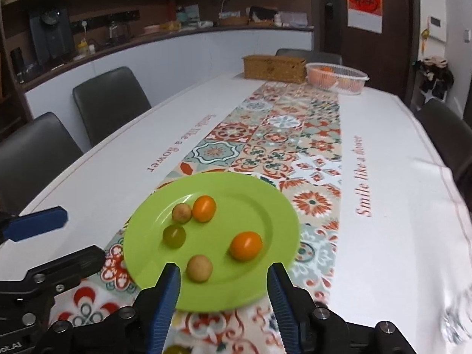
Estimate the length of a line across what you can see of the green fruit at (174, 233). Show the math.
True size ≈ 2.8 cm
Edge pixels: (174, 224), (174, 248)
Size in pixels = 248 - 224 = 24 px
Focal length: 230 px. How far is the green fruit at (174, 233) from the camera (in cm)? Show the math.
Distance from the camera = focal length × true size / size in pixels = 230 × 2.8 / 24 = 26.8 cm
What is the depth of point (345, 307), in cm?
20.4
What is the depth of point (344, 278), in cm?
23.0
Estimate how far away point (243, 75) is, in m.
0.954
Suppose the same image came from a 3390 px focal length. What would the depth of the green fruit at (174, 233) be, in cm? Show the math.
Distance from the camera = focal length × true size / size in pixels = 3390 × 2.8 / 24 = 395.5 cm
